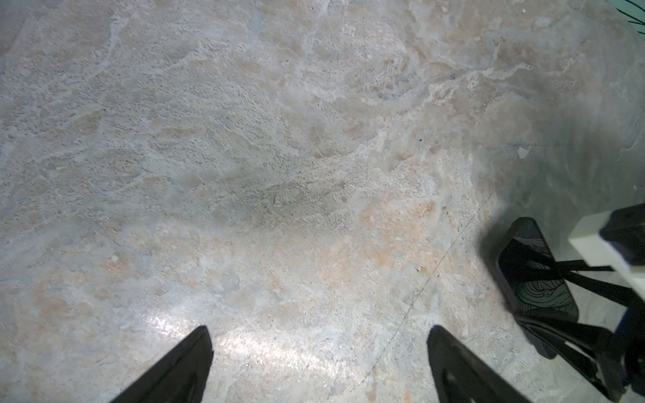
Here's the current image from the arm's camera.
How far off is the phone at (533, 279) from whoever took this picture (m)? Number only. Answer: 0.245
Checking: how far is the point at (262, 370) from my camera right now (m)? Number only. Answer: 0.188
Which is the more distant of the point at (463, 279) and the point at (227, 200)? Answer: point at (463, 279)
